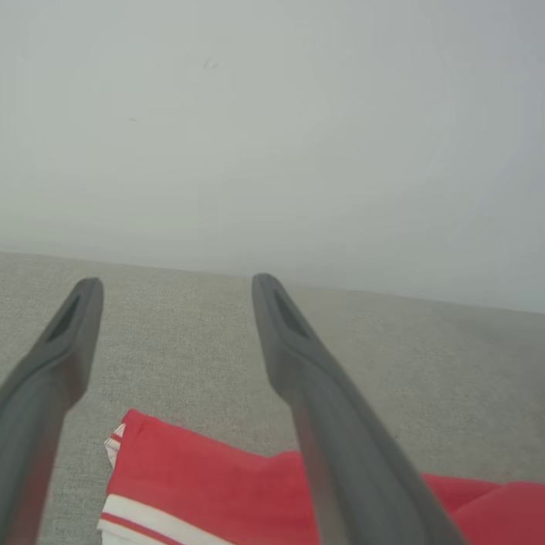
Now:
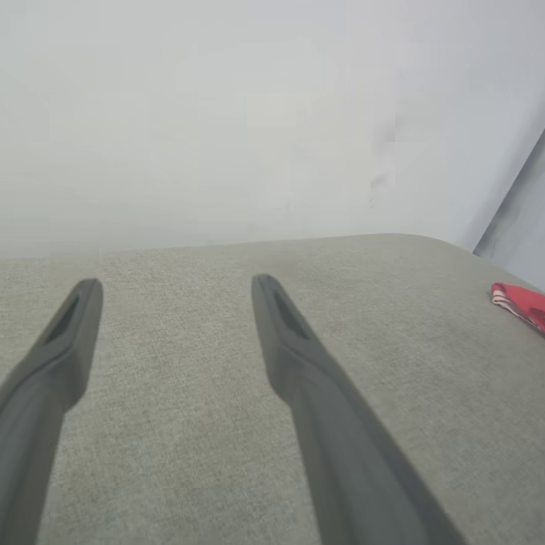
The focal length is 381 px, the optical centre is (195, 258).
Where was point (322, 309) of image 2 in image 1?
[495, 359]
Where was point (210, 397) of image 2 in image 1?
[402, 388]
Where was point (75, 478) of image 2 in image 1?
hidden
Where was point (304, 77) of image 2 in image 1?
[504, 163]
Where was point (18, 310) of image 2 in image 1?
hidden
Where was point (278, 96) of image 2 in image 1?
[475, 177]
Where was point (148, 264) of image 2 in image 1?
[351, 299]
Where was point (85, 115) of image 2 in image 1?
[310, 183]
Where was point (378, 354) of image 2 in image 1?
[540, 400]
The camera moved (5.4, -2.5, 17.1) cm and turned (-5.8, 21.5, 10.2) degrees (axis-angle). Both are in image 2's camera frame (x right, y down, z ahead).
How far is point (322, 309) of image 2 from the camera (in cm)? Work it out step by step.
Same point in image 1: (495, 359)
Lens distortion: too large to triangulate
Estimated depth ≈ 32.7 cm
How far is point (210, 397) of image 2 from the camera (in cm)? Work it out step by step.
Same point in image 1: (402, 388)
Lens distortion: small
Without the rotation = (402, 388) rotated by (5.8, -21.5, -10.2) degrees = (253, 312)
Disparity in y = 312 - 397 = -85 px
Pixels from centre = 312 - 258 = 54 px
Depth = (focal length · move down - pixels from centre · move ahead) / disparity = (381 · (-2.5) - 54 · 17.1) / (-85) = (-952.5 - 923.4) / (-85) = -1875.9 / (-85) = 22.1 cm
